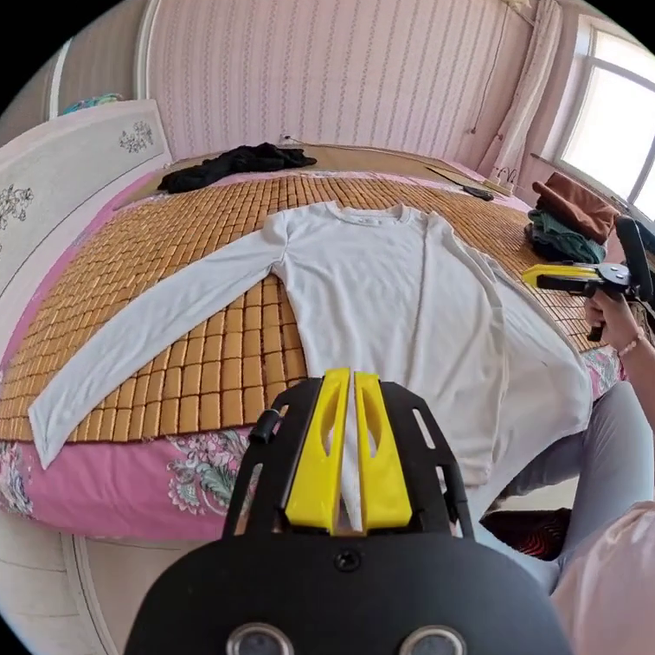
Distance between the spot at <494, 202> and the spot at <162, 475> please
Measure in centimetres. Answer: 145.2 centimetres
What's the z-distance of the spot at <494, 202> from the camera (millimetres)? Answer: 942 millimetres
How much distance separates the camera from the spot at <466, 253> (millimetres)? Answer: 488 millimetres
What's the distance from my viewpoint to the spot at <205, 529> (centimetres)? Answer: 17.6 centimetres
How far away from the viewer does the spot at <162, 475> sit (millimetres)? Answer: 188 millimetres
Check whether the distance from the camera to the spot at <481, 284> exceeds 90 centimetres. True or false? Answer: false
